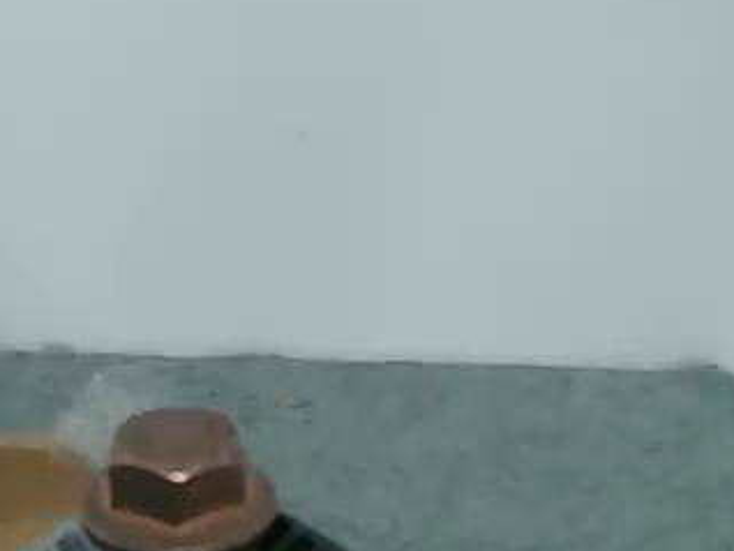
Operator: How much distance separates the camera from the copper bolt at (x=178, y=510) in millimetres?
Robot: 111 millimeters
Operator: Is the spot at pixel (x=472, y=418) nearer the camera than the spot at pixel (x=255, y=423), or is it the reverse?
Robot: the spot at pixel (x=255, y=423)
Operator: What's the camera's distance to the spot at pixel (x=492, y=123) in millimetres?
Robot: 591 millimeters
Operator: Tell me how far it is between the spot at pixel (x=472, y=418) and the copper bolt at (x=178, y=510). [millimetres]
Robot: 563 millimeters
Operator: Depth estimate for the spot at pixel (x=598, y=296), please. [millimetres]
Robot: 737 millimeters
Operator: the camera and the spot at pixel (x=315, y=494) more than 400 millimeters apart?
Robot: yep
Operator: From the spot at pixel (x=255, y=423), how far is the spot at pixel (x=492, y=123) in millimetres?
Robot: 211 millimeters
